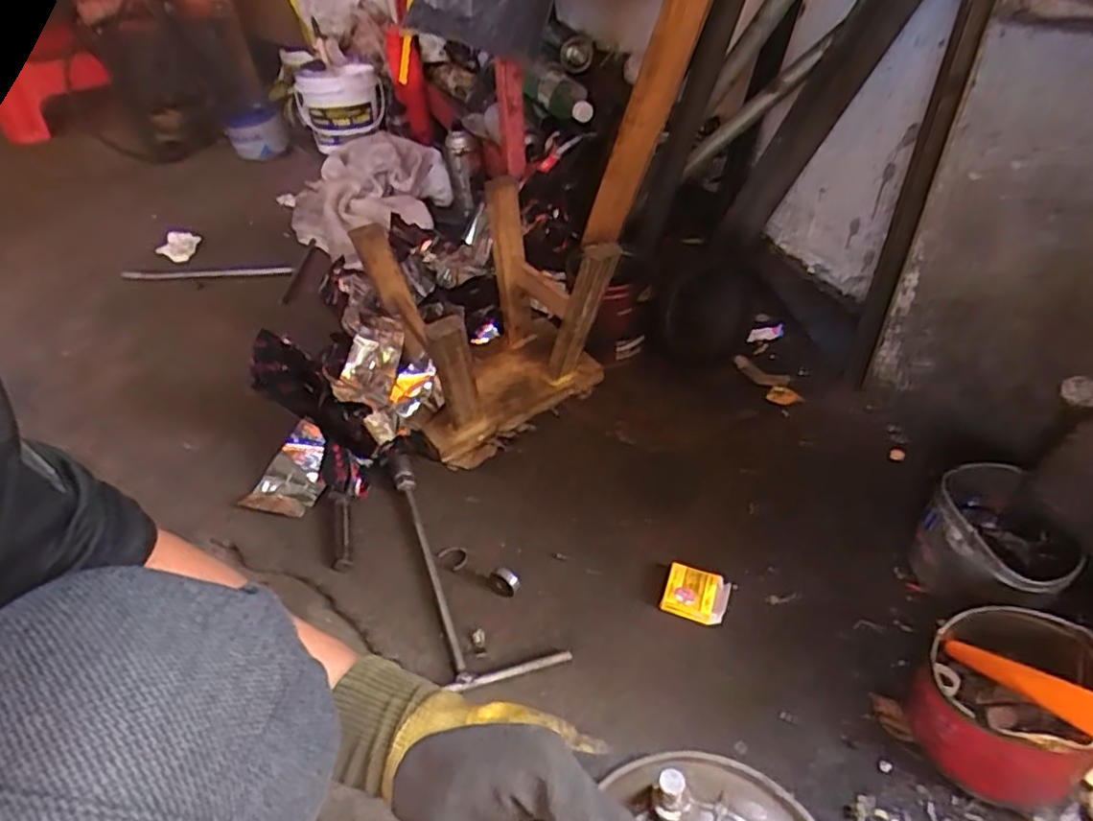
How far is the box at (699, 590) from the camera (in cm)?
65.8
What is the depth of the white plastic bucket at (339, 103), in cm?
147.5
